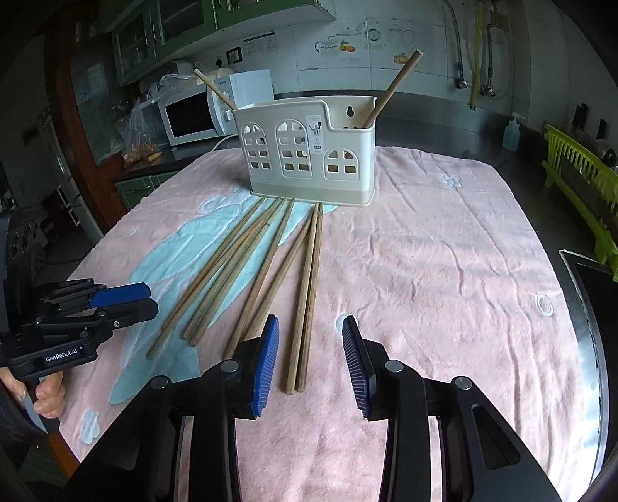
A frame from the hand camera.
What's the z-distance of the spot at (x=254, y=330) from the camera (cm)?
19.3 cm
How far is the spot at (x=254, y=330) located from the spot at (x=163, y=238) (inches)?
9.2 in
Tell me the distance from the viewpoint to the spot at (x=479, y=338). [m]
0.159 m
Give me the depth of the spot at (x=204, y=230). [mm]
314 mm
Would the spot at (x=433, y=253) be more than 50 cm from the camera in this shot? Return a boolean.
false
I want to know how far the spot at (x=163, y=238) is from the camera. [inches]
12.4 in
